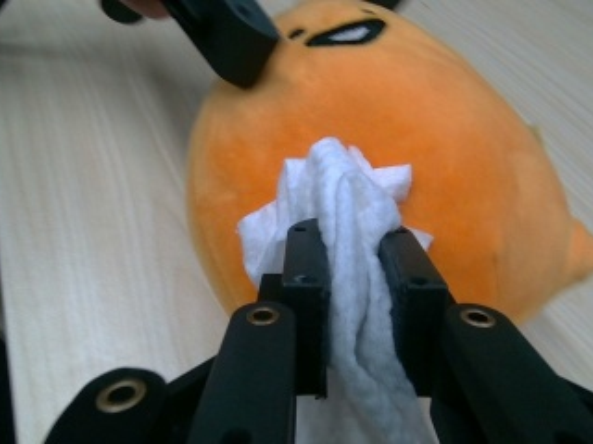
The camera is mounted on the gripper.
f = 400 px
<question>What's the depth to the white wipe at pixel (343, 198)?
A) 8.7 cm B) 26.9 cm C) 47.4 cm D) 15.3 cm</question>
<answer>A</answer>
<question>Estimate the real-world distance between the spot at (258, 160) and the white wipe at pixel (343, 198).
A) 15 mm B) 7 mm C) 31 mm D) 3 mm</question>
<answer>C</answer>
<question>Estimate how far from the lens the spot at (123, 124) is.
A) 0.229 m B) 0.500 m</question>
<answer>A</answer>
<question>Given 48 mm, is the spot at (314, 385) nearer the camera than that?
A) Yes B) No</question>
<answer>B</answer>
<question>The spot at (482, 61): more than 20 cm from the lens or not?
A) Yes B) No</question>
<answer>A</answer>
